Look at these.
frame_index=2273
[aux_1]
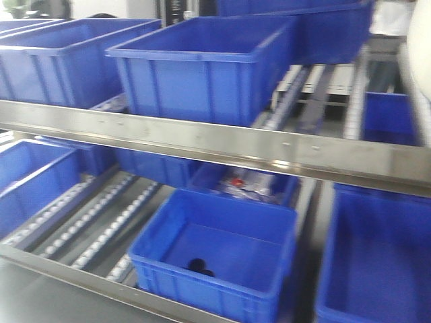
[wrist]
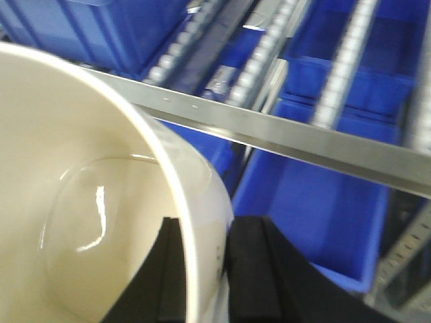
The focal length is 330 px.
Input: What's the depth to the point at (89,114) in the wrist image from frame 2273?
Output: The camera is 14.5 centimeters from the point at (89,114) in the wrist image from frame 2273.
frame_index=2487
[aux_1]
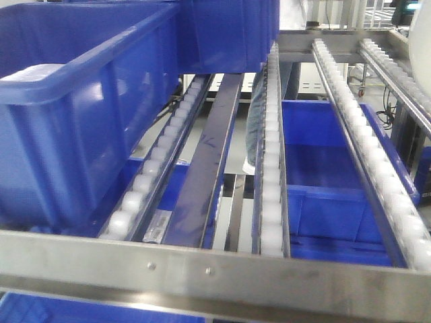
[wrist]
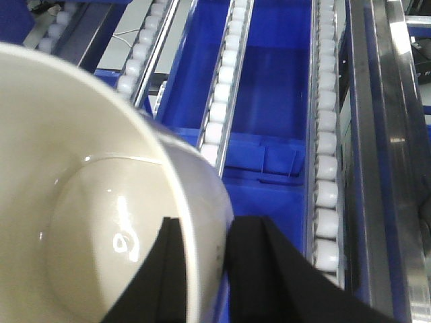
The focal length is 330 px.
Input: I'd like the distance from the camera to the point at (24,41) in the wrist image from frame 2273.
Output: 69.8 centimeters, roughly.
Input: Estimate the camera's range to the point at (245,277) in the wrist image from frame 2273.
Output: Its depth is about 8.4 centimeters.
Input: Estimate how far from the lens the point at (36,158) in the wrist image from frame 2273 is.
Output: It's about 16.7 centimeters away.
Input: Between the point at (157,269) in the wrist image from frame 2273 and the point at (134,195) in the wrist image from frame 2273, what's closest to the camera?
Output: The point at (157,269) in the wrist image from frame 2273, by the look of it.
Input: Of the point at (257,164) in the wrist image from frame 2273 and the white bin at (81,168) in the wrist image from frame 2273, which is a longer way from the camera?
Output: That would be the point at (257,164) in the wrist image from frame 2273.
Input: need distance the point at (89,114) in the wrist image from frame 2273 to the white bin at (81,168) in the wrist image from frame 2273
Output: My estimate is 4.6 centimeters.
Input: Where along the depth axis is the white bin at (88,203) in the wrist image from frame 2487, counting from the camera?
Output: 17.6 centimeters.
